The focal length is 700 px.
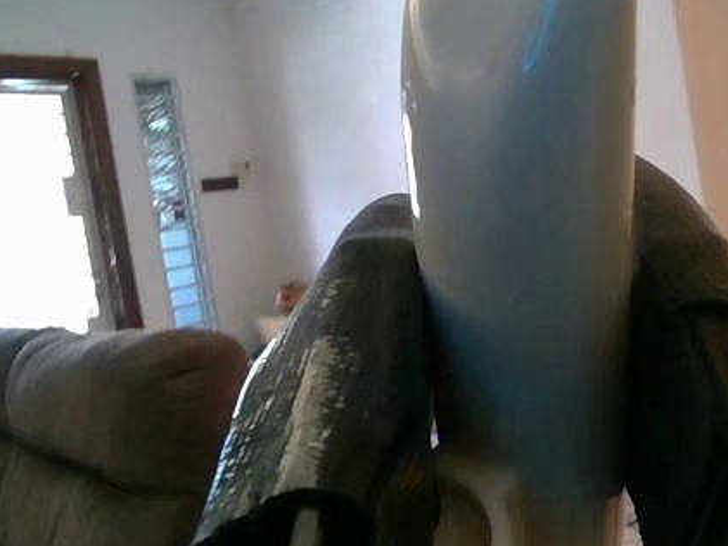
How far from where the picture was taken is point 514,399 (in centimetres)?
6.7

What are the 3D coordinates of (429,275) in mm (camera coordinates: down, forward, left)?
(0, 67, -6)

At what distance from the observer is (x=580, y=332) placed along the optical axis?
63 millimetres

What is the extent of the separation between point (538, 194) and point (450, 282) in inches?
0.48

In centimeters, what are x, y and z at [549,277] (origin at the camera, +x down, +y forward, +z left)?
(0.0, 6.1, -1.6)

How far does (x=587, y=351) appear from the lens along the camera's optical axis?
0.064m

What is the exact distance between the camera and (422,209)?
0.215 feet

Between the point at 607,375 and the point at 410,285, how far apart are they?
0.021 m

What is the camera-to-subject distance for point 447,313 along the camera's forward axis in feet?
0.217

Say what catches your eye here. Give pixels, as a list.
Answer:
- white handle grip (521,161)

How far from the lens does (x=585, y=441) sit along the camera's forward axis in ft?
0.226

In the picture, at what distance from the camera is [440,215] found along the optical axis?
63 millimetres

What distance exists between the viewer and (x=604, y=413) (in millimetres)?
68
